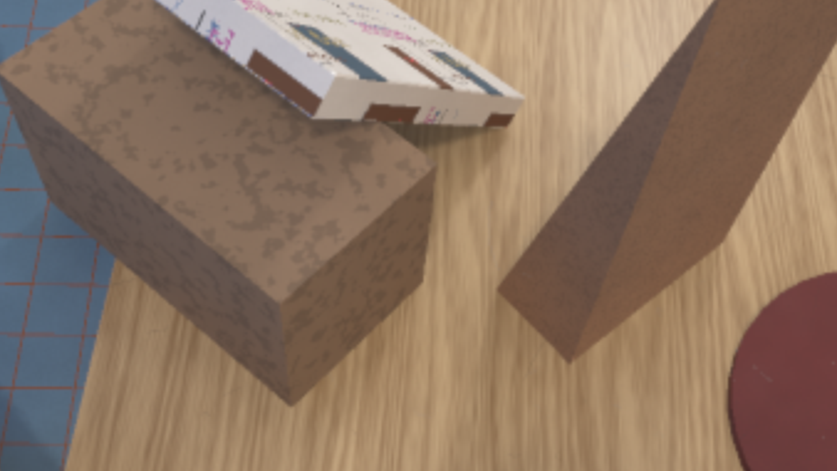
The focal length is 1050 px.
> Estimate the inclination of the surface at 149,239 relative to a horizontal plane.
~90 degrees
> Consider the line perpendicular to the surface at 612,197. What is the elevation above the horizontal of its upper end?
~0 degrees
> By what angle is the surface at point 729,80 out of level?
~90 degrees
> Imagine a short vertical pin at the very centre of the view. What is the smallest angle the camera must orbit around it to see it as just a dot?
~34 degrees
